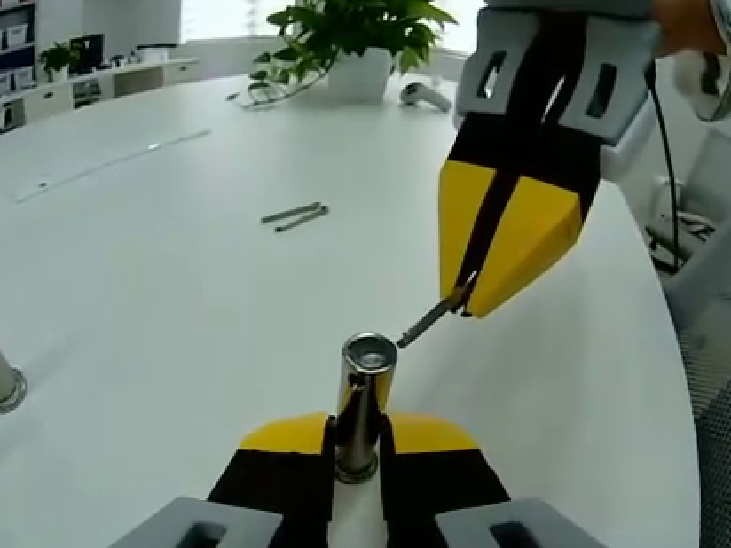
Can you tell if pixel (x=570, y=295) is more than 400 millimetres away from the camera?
no

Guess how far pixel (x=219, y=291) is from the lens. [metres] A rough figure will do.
Close to 0.20 metres.

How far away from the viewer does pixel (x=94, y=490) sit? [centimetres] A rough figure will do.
It's about 9 centimetres away.

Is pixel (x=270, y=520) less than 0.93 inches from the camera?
no

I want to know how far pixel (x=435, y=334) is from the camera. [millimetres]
190 millimetres, roughly.

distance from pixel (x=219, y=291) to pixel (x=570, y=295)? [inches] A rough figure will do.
Roughly 9 inches in a straight line.

